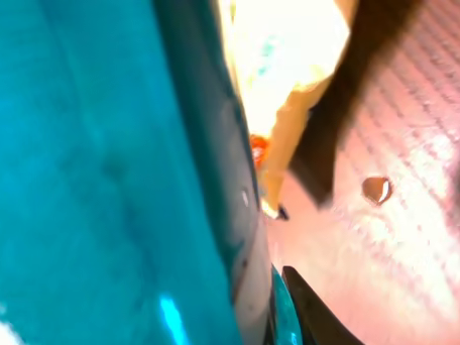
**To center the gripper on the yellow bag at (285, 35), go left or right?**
right

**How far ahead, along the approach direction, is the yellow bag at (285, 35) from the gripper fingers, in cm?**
5.6

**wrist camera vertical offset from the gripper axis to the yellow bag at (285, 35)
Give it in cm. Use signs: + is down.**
-7.0

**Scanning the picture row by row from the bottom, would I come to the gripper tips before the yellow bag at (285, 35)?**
yes

